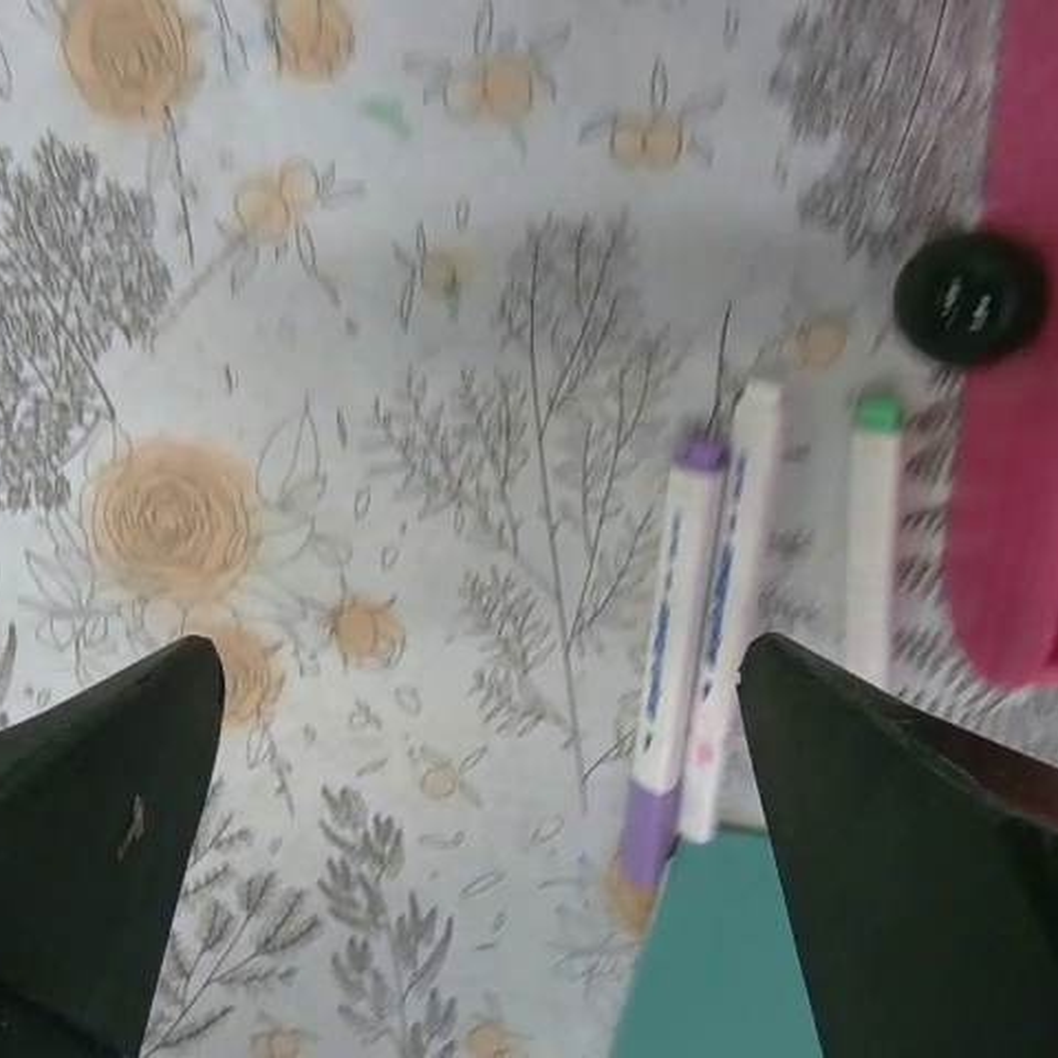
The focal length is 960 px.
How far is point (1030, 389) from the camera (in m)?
0.20
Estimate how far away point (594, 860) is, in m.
0.27
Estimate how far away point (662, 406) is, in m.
0.23
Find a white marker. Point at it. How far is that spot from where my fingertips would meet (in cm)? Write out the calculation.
Where the fingertips would meet: at (479, 657), depth: about 14.9 cm
White marker: at (759, 430), depth: about 22.6 cm
Ahead = object depth - fingertip depth = 22.6 - 14.9 = 7.7 cm
Right of the fingertips: about 6.6 cm
Down from the fingertips: about -4.4 cm
Total distance = sqrt(ahead^2 + right^2 + down^2) = sqrt(7.7^2 + 6.6^2 + (-4.4)^2) = 11.1 cm
